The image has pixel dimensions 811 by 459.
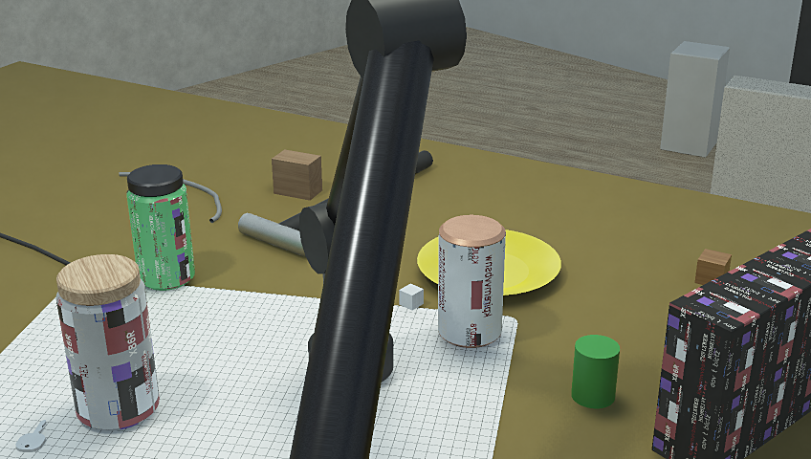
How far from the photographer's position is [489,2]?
5241mm

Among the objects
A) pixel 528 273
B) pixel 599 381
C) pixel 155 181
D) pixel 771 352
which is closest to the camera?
pixel 771 352

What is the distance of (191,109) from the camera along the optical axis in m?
1.720

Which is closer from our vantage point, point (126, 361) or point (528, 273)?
point (126, 361)

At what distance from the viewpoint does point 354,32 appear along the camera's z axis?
0.785 metres

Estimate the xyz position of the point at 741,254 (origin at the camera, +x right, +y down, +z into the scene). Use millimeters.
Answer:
(399, 30, 1254)

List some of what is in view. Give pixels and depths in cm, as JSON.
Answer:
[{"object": "block", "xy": [411, 296], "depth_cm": 113.2}]

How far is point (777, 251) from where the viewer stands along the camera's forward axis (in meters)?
0.937

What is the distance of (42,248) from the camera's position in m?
1.279

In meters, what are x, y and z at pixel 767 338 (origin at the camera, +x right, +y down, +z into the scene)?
(0.296, 0.089, 0.863)

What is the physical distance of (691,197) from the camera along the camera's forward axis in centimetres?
140.2

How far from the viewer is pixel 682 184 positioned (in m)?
3.609

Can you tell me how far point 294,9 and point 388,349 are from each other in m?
4.013

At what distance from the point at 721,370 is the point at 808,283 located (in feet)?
0.391

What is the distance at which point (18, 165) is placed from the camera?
4.956 ft

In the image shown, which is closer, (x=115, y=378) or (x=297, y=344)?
(x=115, y=378)

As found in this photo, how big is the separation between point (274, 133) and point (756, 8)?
3131mm
